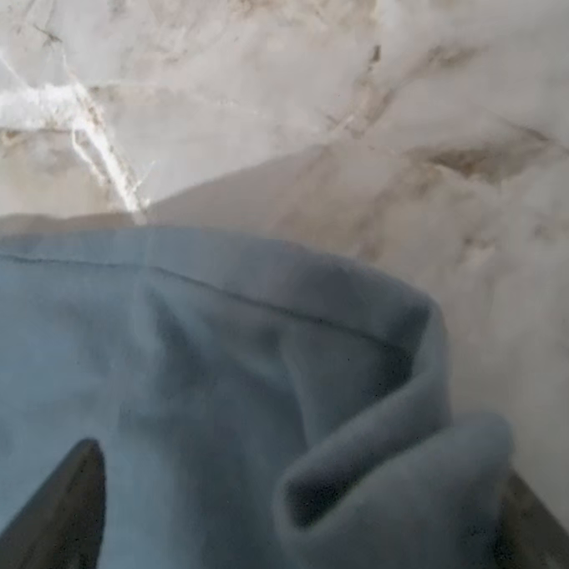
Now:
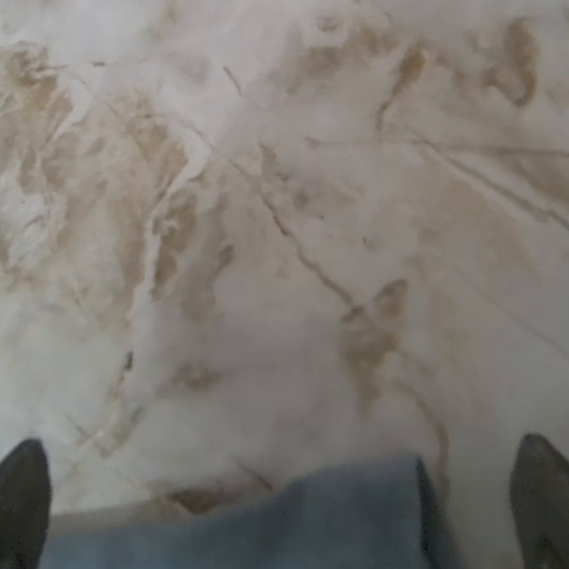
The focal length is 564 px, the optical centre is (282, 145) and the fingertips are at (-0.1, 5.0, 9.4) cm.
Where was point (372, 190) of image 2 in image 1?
out of view
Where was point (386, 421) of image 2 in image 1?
out of view
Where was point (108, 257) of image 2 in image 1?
out of view
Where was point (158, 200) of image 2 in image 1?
out of view
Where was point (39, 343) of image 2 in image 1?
[281, 53]
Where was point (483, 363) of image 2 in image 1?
out of view
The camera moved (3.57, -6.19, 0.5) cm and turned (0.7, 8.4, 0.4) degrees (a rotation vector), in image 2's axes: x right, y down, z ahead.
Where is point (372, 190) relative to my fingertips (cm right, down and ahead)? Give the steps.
In image 1: out of view, so can't triangulate
Estimated depth ≈ 11.8 cm
Right of the camera = (x - centre x) · depth / focal length = (372 - 282) · 11.8 / 564 = 1.9 cm
Down from the camera = (y - centre y) · depth / focal length = (190 - 145) · 11.8 / 564 = 0.9 cm
Offset = (right, down, depth) - fingertips = (1.9, 0.9, 11.8) - (-0.1, 5.0, 9.4) = (2.0, -4.1, 2.4) cm
Would the fingertips close on that exact spot? no
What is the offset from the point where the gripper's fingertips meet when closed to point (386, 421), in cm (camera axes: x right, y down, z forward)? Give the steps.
In image 1: out of view, so can't triangulate
Estimated depth ≈ 10.6 cm
Right of the camera ≈ 2.0 cm
Down from the camera ≈ 4.9 cm
Offset = (right, down, depth) - fingertips = (2.0, 4.9, 10.6) - (-0.1, 5.0, 9.4) = (2.1, -0.1, 1.2) cm
Would the fingertips close on that exact spot? maybe
